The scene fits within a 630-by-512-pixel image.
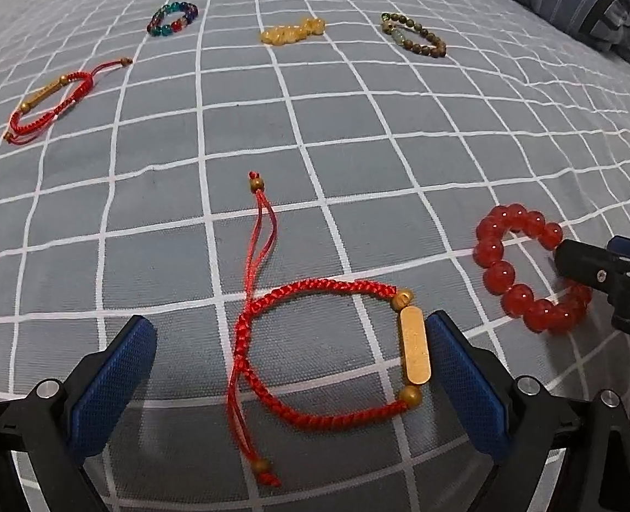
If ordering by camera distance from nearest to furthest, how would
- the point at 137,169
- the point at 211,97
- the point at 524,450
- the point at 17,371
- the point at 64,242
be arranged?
1. the point at 524,450
2. the point at 17,371
3. the point at 64,242
4. the point at 137,169
5. the point at 211,97

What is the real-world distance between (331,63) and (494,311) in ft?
0.60

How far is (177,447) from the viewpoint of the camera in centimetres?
9.1

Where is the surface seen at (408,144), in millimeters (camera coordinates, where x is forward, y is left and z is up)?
(172, -52, 60)

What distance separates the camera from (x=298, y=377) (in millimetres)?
108

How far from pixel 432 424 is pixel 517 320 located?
0.06m

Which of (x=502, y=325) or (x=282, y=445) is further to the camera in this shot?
(x=502, y=325)

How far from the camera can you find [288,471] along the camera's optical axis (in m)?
0.09

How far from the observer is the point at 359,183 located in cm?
15.5

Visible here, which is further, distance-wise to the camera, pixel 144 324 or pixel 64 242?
pixel 64 242

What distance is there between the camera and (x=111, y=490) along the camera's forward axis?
7.9 centimetres

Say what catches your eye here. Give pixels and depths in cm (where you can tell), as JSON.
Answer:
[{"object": "brown bead bracelet", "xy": [414, 35]}, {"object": "multicoloured bead bracelet", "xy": [173, 18]}, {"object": "gold bar", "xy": [416, 346], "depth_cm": 11.0}, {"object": "grey checked bedspread", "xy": [346, 131], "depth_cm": 17.0}, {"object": "yellow bead bracelet", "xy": [294, 30]}]

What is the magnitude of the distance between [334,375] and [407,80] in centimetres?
19.3

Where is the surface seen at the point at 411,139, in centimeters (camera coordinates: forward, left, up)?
(17.4, -5.5, 6.3)

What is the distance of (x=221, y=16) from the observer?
0.24m

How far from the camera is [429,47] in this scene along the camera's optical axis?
22.5 centimetres

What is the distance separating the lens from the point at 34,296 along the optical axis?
0.11m

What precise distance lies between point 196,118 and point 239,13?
16.3cm
